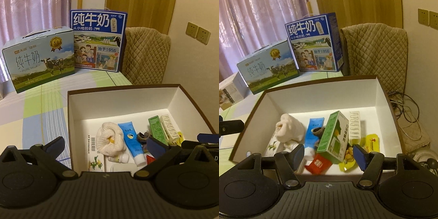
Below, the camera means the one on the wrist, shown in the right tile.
The blue tube @ (310, 140) from the green carton @ (334, 135), distance in cm? Answer in a sentence. They're about 8.2cm apart.
The quilted cover @ (376, 50) from the red packet @ (318, 164), distance in cm? Answer in a sentence. They're about 63.8cm apart.
The spot at (296, 125) from the spot at (323, 131), distance in cm? Answer in a sentence. They're about 7.4cm apart.
The spot at (314, 48) from the spot at (420, 96), distance in cm? Answer in a sentence. They're about 66.7cm apart.
